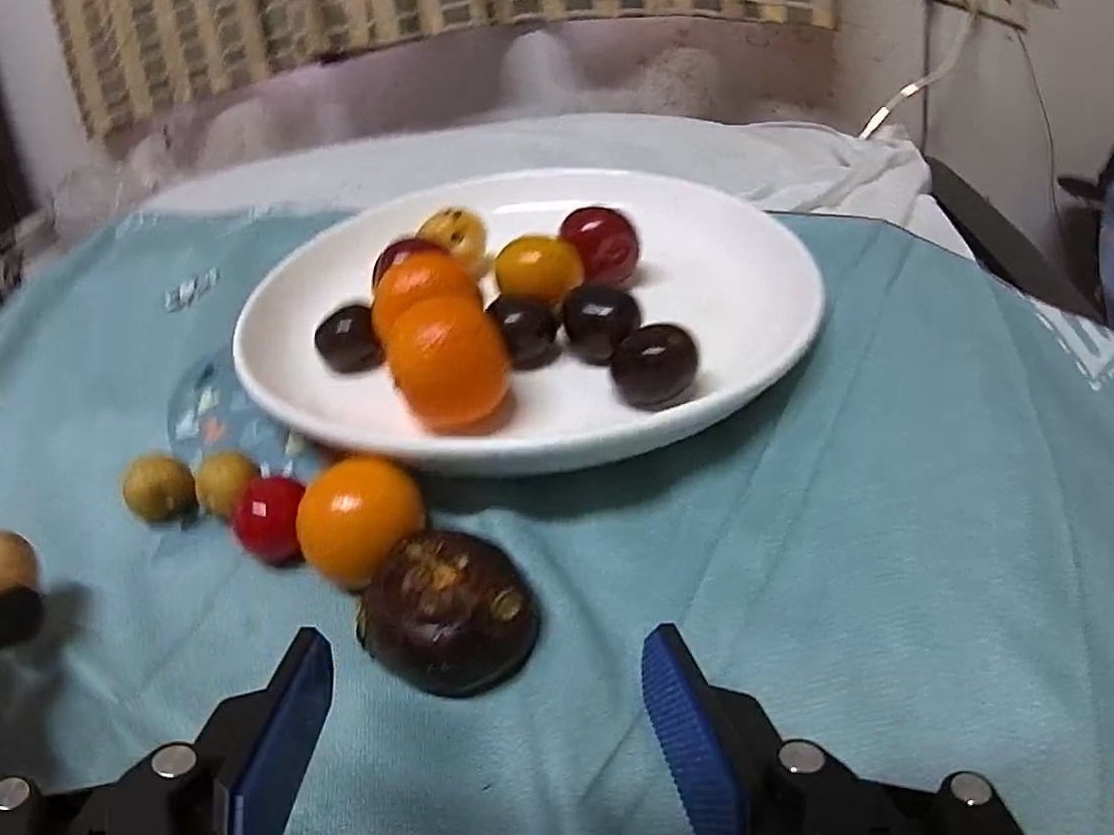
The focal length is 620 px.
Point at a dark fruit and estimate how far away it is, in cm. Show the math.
Location: (446, 615)
Edge pixels: (379, 568), (525, 660)
Size in pixels = √((525 - 379)² + (660 - 568)²) = 173 px
True size ≈ 4.5 cm
Distance from the camera = focal length · true size / size in pixels = 620 · 4.5 / 173 = 16.1 cm
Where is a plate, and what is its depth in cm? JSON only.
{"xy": [725, 272], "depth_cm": 26.8}
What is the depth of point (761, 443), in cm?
18.9
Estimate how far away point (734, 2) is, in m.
0.608
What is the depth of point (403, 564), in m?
0.161
